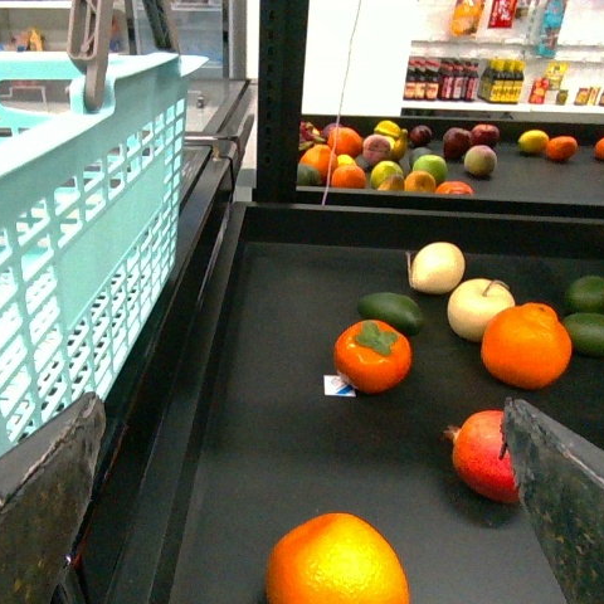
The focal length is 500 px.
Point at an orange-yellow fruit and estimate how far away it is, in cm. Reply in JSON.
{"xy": [335, 559], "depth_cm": 32.9}
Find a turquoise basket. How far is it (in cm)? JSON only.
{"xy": [15, 232], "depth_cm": 18.5}
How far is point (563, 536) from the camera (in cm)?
8.3
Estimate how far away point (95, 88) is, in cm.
23.1
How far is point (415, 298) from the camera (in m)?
0.773
